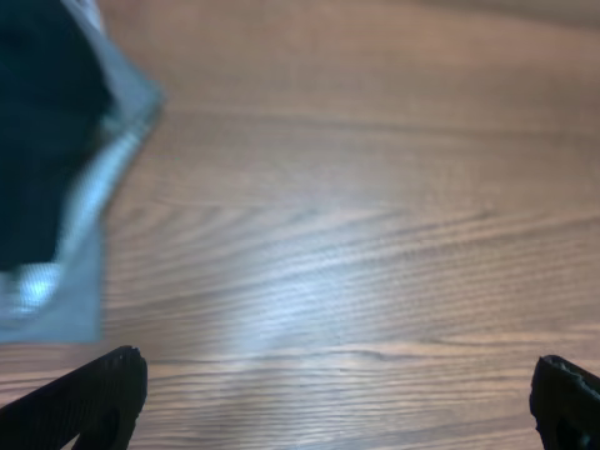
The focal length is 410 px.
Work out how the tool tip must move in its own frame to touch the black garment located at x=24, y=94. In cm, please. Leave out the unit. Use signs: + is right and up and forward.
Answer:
(-17.0, +4.0, +15.5)
